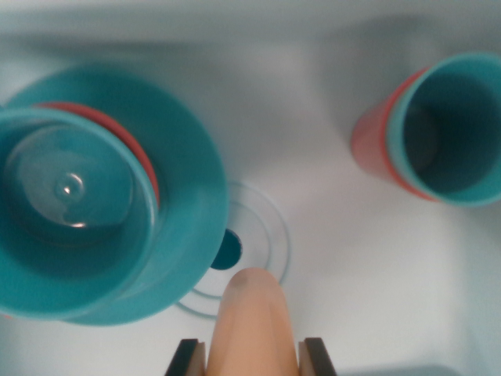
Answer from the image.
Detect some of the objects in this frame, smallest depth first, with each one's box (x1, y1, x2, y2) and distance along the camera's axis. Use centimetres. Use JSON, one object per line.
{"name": "red cup", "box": [37, 102, 160, 207], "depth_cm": 14.6}
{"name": "teal cup", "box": [0, 108, 157, 320], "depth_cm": 16.9}
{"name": "red cup", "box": [351, 68, 436, 201], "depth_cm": 17.0}
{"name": "teal cup", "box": [385, 53, 501, 206], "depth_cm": 18.0}
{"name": "teal plate", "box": [6, 66, 229, 326], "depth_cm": 19.0}

